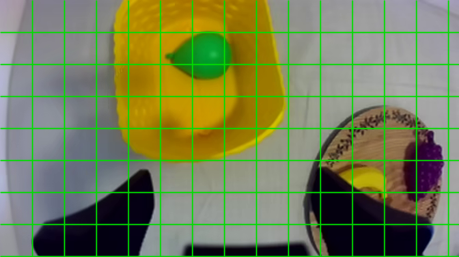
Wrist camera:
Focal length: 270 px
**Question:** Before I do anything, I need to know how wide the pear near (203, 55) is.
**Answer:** 7.4 cm.

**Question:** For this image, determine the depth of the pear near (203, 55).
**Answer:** 33.8 cm.

